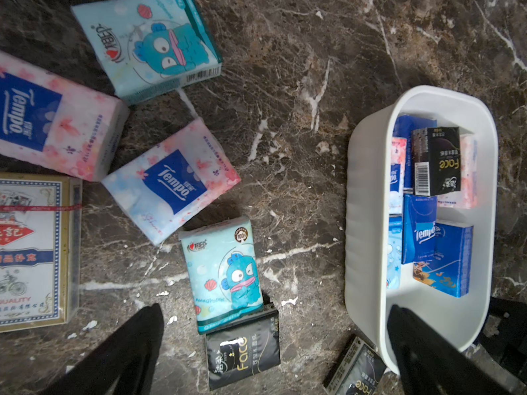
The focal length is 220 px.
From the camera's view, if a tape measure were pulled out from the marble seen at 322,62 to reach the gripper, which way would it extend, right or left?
Left.

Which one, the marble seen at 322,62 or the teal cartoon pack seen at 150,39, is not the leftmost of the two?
The marble.

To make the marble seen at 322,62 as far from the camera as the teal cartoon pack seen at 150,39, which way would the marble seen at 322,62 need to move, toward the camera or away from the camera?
Toward the camera.

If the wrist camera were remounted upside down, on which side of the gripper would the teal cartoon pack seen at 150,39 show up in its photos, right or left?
Right.

